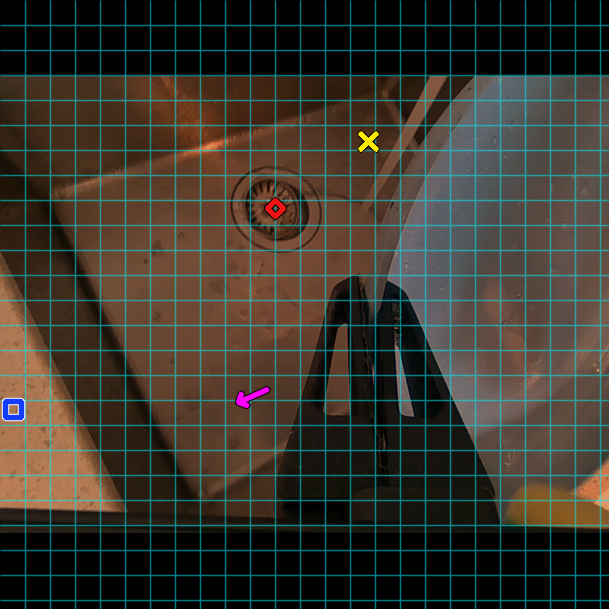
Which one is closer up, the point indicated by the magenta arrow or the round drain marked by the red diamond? The point indicated by the magenta arrow
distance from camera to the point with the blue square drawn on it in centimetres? ~23.9 centimetres
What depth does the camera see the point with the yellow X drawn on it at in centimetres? ~62.1 centimetres
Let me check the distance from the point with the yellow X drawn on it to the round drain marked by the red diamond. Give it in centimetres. ~19.0 centimetres
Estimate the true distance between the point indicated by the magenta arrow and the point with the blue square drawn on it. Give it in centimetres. ~26.4 centimetres
